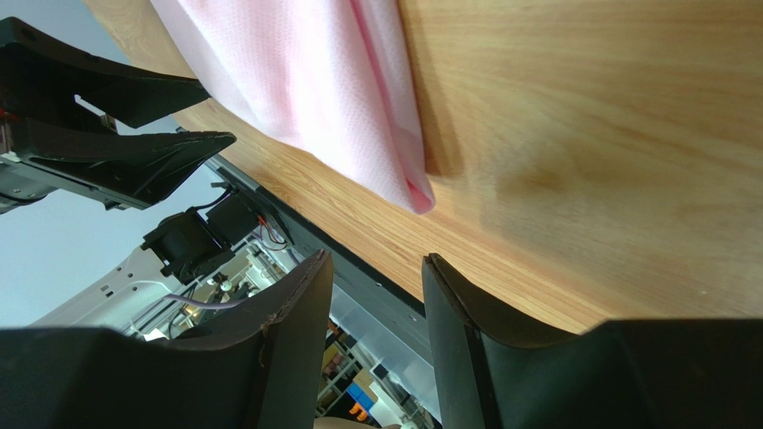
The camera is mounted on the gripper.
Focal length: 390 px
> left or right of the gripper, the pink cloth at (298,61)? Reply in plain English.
The side of the gripper that the pink cloth at (298,61) is on is the left.
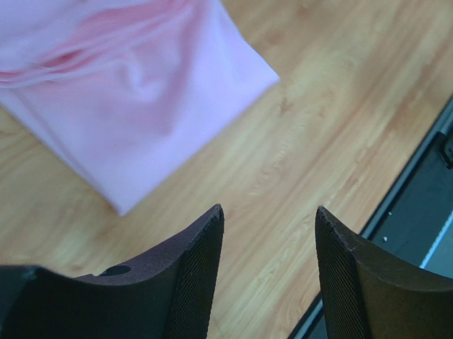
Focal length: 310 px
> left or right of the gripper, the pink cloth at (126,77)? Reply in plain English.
The side of the gripper that the pink cloth at (126,77) is on is the left.
